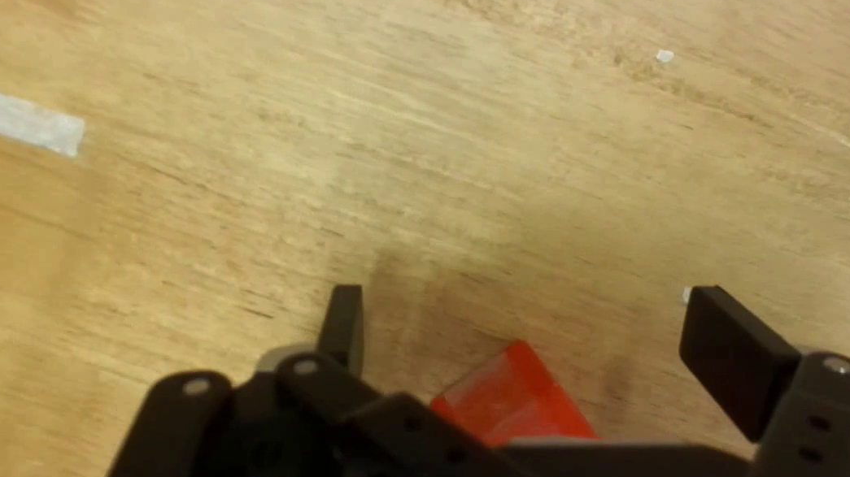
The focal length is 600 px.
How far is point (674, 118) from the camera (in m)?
0.188
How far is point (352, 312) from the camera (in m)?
0.138
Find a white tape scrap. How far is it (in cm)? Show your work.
Location: (2, 114)
Edges: (13, 138), (25, 100)
Apparent span = √((25 - 13)² + (138 - 100)²) = 40 px
Real span ≈ 1.3 cm
Depth = focal length · real span / apparent span = 600 · 1.3 / 40 = 19.5 cm
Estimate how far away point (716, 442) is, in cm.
20.3
